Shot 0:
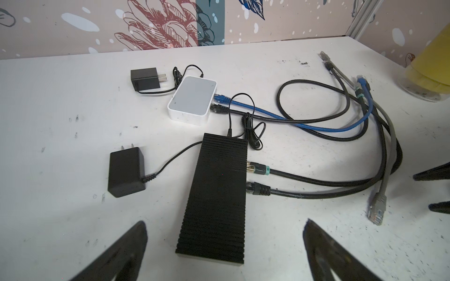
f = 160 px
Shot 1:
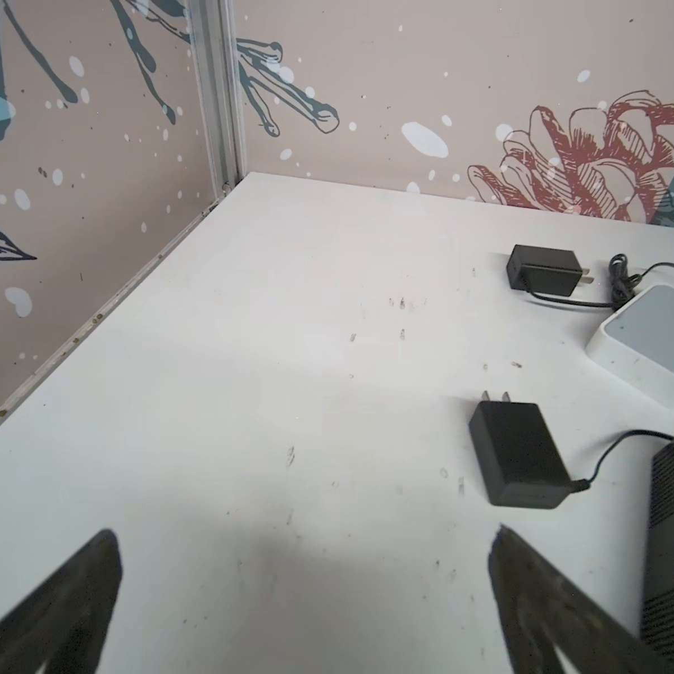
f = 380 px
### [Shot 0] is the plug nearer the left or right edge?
Left.

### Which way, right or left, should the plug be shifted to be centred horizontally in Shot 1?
Left.

